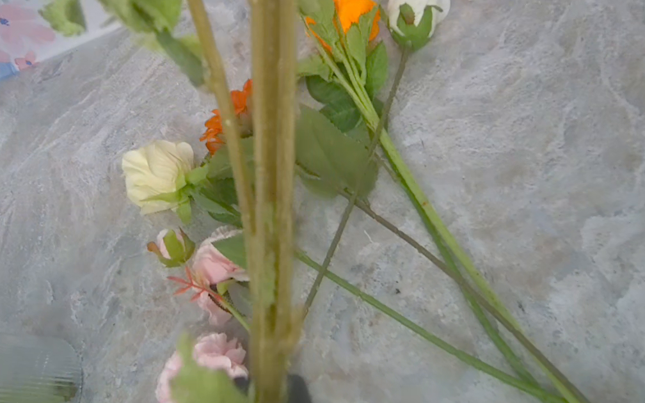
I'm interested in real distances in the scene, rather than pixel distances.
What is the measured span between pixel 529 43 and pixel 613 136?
0.099 m

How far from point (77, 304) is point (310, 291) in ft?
0.743

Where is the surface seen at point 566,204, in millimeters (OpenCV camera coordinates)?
(168, -1, 331)

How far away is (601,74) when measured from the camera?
361 mm

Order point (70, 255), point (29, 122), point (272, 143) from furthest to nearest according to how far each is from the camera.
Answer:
point (29, 122), point (70, 255), point (272, 143)

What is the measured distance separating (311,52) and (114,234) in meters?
0.257

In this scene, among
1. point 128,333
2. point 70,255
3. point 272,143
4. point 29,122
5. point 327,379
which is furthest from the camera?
point 29,122

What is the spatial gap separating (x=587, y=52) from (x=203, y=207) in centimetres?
34.4

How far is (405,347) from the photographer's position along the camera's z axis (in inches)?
12.56

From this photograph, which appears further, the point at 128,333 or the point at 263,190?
the point at 128,333

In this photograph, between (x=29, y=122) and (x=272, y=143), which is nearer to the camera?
(x=272, y=143)

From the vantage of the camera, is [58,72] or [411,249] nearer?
[411,249]

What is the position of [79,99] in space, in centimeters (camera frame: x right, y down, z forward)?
(-31.1, -12.2, 50.2)

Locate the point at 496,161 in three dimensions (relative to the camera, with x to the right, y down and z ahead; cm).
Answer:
(13.1, -3.1, 35.3)

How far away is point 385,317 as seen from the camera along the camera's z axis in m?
0.329

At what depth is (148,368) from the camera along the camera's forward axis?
0.354 meters

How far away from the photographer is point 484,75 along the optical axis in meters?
0.383

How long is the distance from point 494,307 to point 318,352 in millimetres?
125

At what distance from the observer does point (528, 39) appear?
387 millimetres

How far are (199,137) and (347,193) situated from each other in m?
0.172

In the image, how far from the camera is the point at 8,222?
452 mm

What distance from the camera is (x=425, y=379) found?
30.9cm

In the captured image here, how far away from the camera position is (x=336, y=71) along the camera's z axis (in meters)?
0.385
